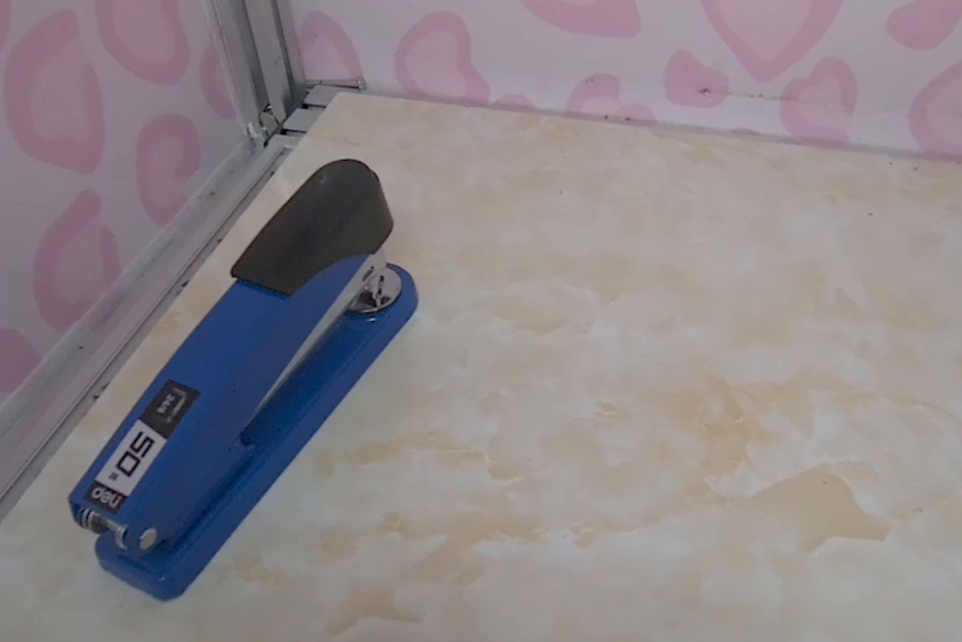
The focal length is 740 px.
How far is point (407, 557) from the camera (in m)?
0.24
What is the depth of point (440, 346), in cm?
29.9
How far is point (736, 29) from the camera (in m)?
0.40
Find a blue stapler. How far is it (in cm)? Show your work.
Pixel: (314, 309)
Edge pixels: (193, 331), (314, 431)
Span in pixels = √((314 - 193)² + (431 - 331)²) = 157 px
Physical span ≈ 5.2 cm
Depth = focal length × physical span / span in pixels = 740 × 5.2 / 157 = 24.5 cm
